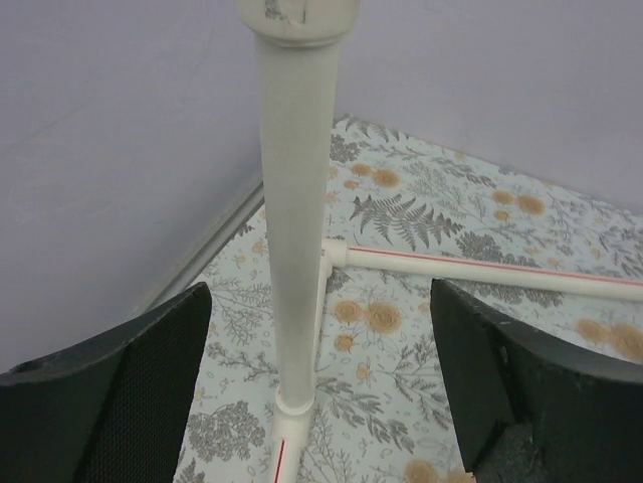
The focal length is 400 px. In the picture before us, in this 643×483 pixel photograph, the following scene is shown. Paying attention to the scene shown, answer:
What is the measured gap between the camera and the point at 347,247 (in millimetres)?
468

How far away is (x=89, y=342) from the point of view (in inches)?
3.64

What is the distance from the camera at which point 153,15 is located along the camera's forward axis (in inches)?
13.97

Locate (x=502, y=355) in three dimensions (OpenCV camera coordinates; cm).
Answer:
(4.0, 2.6, 9.0)

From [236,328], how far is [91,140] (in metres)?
0.23

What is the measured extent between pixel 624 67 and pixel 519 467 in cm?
56.6

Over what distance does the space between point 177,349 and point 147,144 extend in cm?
35.5

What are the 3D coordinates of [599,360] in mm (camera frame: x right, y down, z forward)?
(53, 23, 77)

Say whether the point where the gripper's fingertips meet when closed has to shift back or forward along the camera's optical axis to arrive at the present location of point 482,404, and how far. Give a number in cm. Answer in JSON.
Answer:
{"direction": "back", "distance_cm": 4.7}

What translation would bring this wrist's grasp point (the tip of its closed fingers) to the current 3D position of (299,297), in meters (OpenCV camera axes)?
(-0.012, 0.008, 0.052)

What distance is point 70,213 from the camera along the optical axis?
0.36 m

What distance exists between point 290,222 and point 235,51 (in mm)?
405

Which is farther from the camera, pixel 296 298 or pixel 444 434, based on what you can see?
pixel 444 434

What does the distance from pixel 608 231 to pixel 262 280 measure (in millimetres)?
481

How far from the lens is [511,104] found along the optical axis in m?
0.56

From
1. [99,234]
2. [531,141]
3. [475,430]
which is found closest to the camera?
[475,430]

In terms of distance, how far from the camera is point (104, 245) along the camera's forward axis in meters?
0.41

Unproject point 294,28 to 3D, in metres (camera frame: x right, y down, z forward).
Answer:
(-0.008, -0.054, 0.099)

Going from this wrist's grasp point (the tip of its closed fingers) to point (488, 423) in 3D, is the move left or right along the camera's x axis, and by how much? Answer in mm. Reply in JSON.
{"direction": "right", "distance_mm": 43}

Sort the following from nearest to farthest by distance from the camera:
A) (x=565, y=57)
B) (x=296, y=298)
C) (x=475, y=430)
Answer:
(x=475, y=430)
(x=296, y=298)
(x=565, y=57)

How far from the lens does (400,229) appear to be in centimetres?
53.1

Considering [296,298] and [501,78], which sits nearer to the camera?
[296,298]

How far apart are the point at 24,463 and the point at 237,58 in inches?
19.95

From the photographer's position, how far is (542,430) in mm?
75

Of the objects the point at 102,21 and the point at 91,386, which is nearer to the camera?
the point at 91,386

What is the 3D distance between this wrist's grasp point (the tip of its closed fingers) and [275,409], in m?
0.24

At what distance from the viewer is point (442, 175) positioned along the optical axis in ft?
1.99
